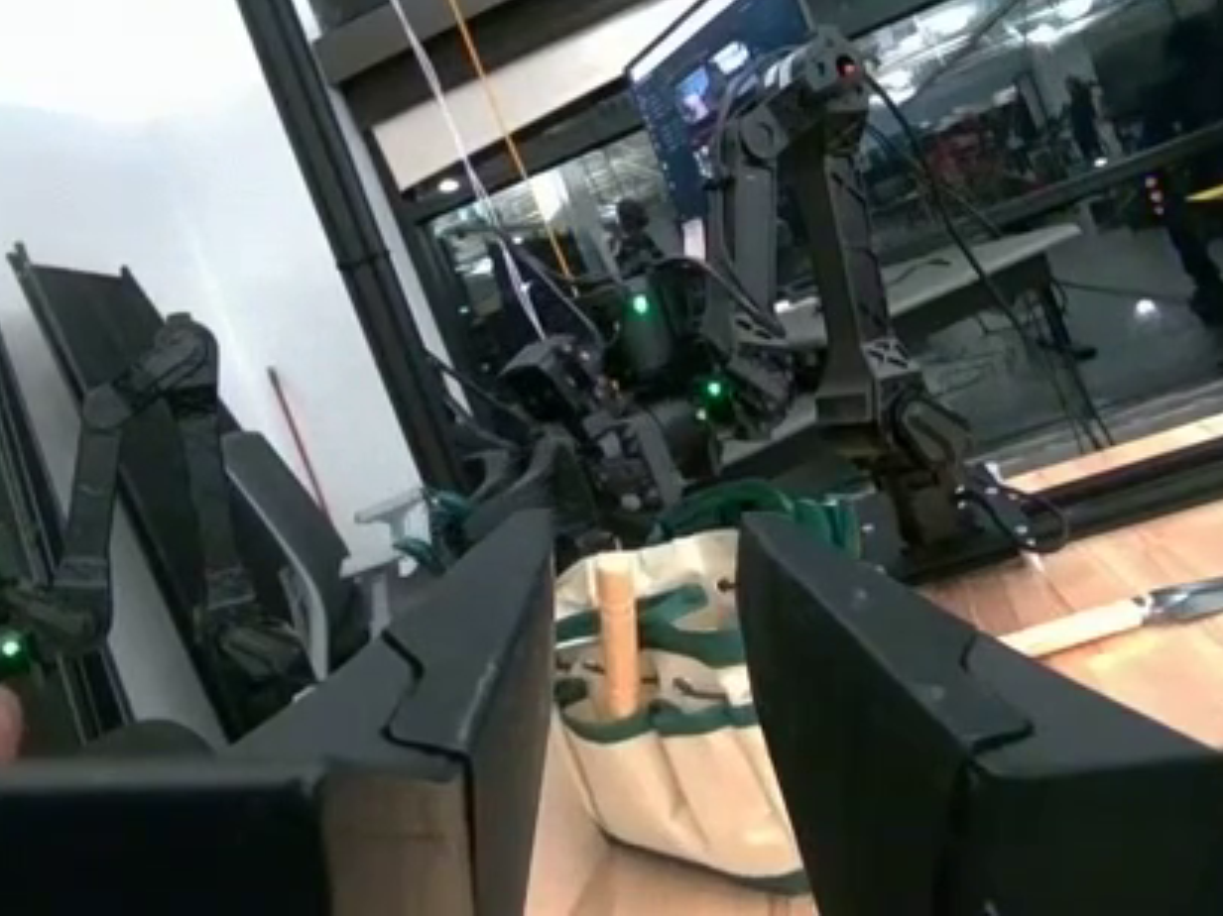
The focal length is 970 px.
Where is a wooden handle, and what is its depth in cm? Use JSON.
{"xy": [614, 569], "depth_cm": 47.6}
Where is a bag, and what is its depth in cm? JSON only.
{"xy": [679, 786], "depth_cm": 46.5}
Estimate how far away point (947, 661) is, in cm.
6.9
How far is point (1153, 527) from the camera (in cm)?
68.3
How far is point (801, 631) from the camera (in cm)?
8.4
